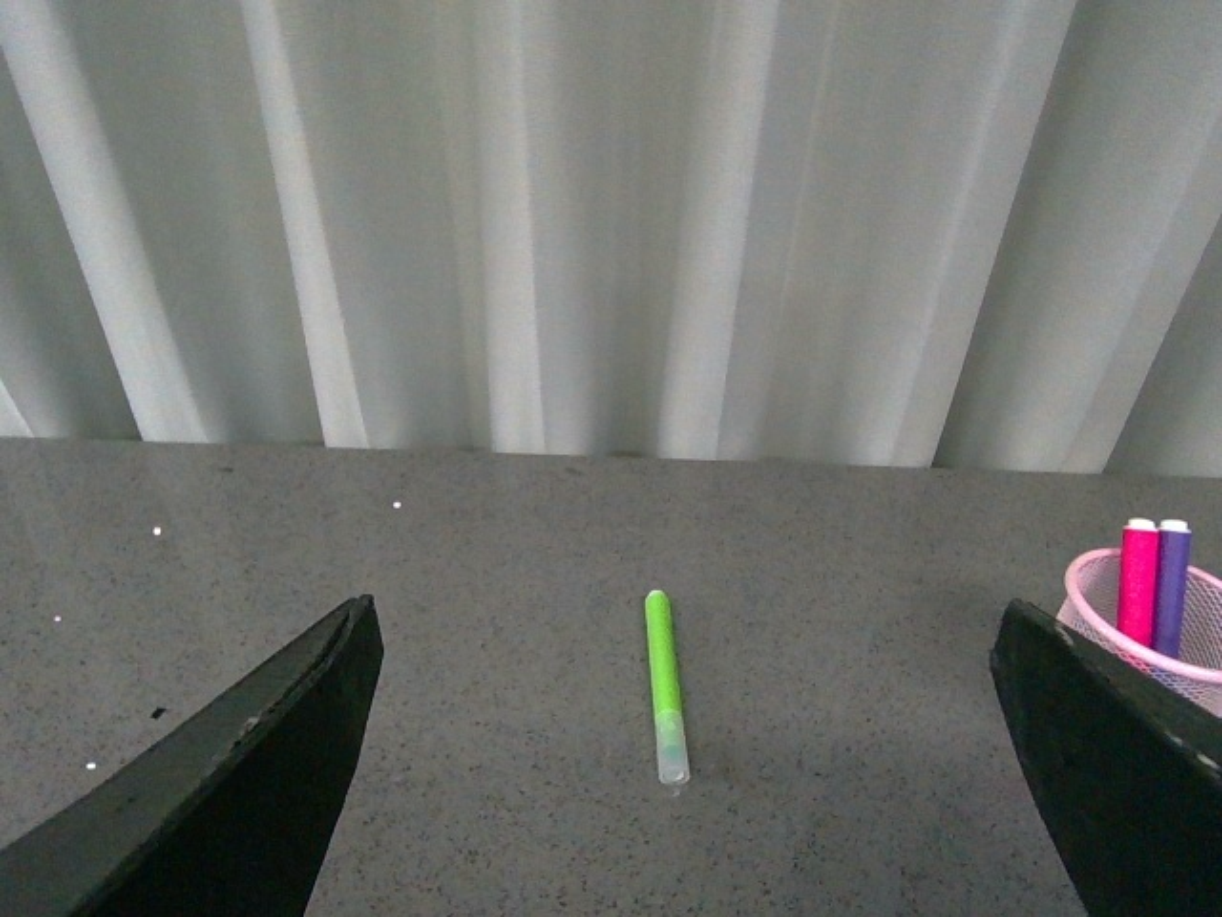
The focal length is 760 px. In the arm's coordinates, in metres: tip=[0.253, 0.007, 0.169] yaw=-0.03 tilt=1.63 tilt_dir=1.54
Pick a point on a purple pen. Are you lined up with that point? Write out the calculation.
Purple pen: at (1173, 530)
Where the gripper would land, going straight down: below the picture
Gap right in the picture ≈ 0.287 m
Gap up in the picture ≈ 0.255 m
Picture right, in the arm's axes = (cos(yaw), sin(yaw)) = (cos(-0.03), sin(-0.03)) = (1.000, -0.030)
Picture up, in the arm's axes = (-sin(yaw), cos(yaw)) = (0.030, 1.000)
Move = gap right × picture right + gap up × picture up = 0.287 × (1.000, -0.030) + 0.255 × (0.030, 1.000) = (0.295, 0.246) m
Goal = tip + move = (0.253, 0.007) + (0.295, 0.246) = (0.548, 0.253) m
Distance to move = √(0.295² + 0.246²) = 0.384 m
Lined up (within 0.02 m)? 0.384 ≥ 0.02, so no
